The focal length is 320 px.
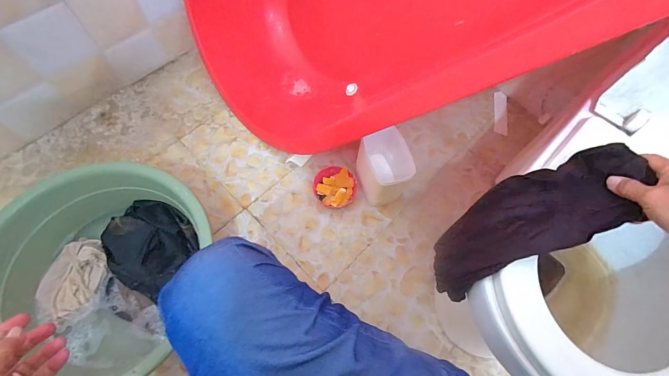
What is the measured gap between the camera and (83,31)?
80.9cm

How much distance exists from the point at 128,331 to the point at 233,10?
86.6 centimetres

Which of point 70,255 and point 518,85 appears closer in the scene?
point 70,255

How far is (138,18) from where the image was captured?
87.3 cm

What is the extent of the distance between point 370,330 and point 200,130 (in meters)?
0.799

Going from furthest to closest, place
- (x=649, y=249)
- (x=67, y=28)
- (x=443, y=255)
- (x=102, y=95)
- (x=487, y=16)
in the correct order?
(x=102, y=95) → (x=67, y=28) → (x=487, y=16) → (x=649, y=249) → (x=443, y=255)

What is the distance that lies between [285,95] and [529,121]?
30.95 inches

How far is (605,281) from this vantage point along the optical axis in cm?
58.0

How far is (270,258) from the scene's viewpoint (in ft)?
1.162

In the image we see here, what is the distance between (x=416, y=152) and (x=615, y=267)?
20.34 inches

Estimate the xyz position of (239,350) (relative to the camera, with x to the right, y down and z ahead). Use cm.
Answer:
(-8.5, 14.4, 28.2)

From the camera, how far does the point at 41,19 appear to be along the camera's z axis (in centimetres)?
72.9

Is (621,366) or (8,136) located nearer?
(621,366)

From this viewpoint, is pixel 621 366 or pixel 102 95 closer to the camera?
pixel 621 366

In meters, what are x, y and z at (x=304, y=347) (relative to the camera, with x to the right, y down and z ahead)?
(-0.028, 0.149, 0.296)

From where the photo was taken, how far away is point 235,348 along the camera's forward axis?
0.282m

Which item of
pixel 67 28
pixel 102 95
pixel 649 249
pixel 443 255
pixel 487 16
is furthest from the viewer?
pixel 102 95

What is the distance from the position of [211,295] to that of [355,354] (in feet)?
0.487

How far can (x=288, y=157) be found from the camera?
906 millimetres

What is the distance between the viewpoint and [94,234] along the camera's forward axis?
795 mm

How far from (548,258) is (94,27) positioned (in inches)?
47.26

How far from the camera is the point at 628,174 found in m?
0.393

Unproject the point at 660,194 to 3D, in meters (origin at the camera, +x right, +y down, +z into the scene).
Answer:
(0.357, 0.007, 0.348)
